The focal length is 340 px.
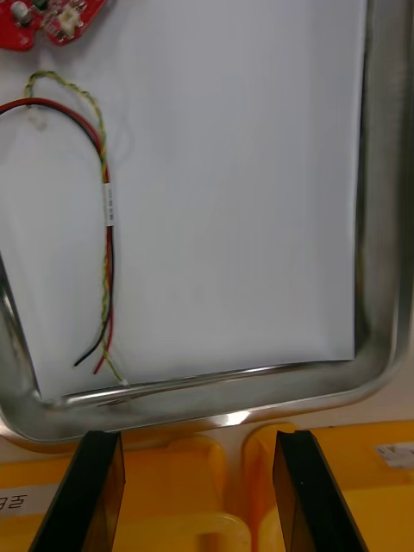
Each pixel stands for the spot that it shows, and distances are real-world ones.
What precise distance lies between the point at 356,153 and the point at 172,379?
7.15 inches

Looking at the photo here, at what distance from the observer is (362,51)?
17.6cm

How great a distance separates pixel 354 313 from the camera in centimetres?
22.6

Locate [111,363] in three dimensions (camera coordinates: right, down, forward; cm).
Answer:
(-5.8, 5.8, 22.4)

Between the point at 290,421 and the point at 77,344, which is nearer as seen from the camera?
the point at 77,344

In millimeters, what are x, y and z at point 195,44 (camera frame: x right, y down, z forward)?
(-2, -116, 169)

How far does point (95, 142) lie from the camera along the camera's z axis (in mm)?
180

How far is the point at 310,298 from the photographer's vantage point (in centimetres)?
22.1

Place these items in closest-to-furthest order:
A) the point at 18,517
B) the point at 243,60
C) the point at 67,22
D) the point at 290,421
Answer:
the point at 67,22 < the point at 243,60 < the point at 18,517 < the point at 290,421

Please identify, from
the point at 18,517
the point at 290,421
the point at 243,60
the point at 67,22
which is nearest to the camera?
the point at 67,22

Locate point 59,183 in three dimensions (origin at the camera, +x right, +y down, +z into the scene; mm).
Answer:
(-76, -51, 185)

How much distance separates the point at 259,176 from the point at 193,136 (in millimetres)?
43

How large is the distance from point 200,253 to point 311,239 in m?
0.069

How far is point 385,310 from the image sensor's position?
0.683 feet

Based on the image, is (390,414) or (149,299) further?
(390,414)

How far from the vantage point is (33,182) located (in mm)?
184

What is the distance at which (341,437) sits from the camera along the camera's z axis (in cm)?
24.7

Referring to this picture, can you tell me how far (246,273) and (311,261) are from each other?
0.042m

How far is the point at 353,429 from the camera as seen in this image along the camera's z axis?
25.7cm

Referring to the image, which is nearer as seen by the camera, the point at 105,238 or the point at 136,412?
the point at 105,238

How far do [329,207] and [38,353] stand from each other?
20.2 cm

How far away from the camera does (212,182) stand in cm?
19.2

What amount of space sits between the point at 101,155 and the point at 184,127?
0.154 feet
